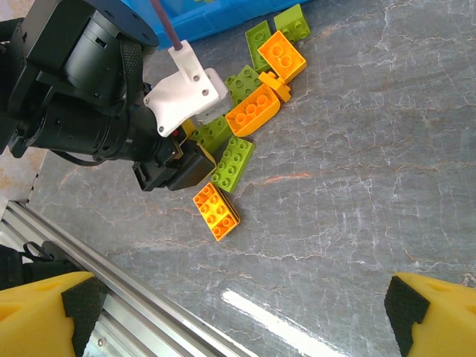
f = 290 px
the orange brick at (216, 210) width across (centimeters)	3.6
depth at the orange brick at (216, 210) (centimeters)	33.0
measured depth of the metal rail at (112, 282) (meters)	0.423
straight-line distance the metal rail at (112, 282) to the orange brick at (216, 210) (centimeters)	21.9
